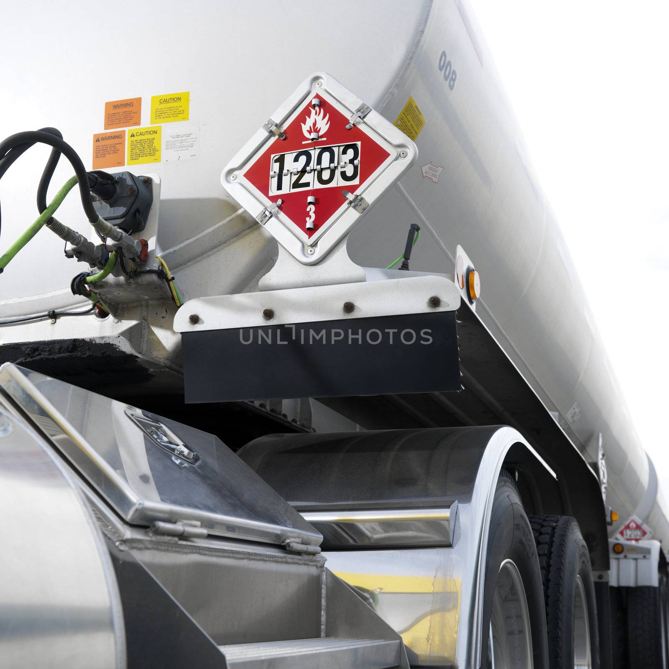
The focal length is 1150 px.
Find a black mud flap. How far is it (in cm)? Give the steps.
Location: (324, 359)
Edges: (185, 367), (456, 351)
Size in pixels = sqrt((456 - 185)**2 + (367 - 351)**2) = 271 px
Actual size ~ 59.1 cm
Depth = focal length * actual size / size in pixels = 1150 * 59.1 / 271 = 250.8 cm
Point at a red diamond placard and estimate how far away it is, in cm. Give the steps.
Location: (316, 164)
Edges: (281, 211), (354, 126)
Size in pixels = sqrt((354 - 281)**2 + (211 - 126)**2) = 112 px
Actual size ~ 25.9 cm
Depth = focal length * actual size / size in pixels = 1150 * 25.9 / 112 = 265.9 cm
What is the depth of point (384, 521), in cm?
255.5
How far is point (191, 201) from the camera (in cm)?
275.3
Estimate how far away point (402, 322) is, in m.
2.465
